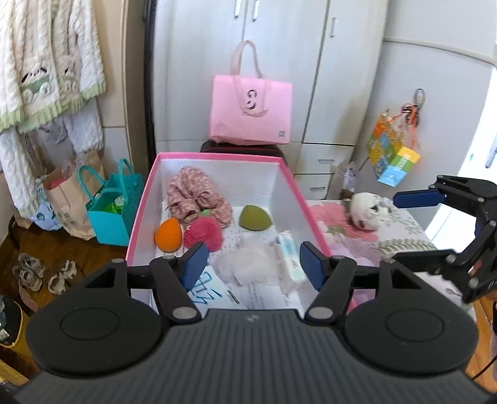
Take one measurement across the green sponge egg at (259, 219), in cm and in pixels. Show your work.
True size: about 5.4 cm
Edges: (240, 214), (271, 222)
Apparent size = sqrt((271 - 240)^2 + (222 - 214)^2) = 32 px
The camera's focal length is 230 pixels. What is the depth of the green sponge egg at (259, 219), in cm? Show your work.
Distance = focal length * true size / apparent size = 230 * 5.4 / 32 = 38.8 cm
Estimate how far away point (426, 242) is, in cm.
41.5
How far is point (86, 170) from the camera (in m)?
0.82
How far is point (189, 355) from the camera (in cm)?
4.1
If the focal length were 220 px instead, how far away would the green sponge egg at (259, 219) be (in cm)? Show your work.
Distance = focal length * true size / apparent size = 220 * 5.4 / 32 = 37.1 cm
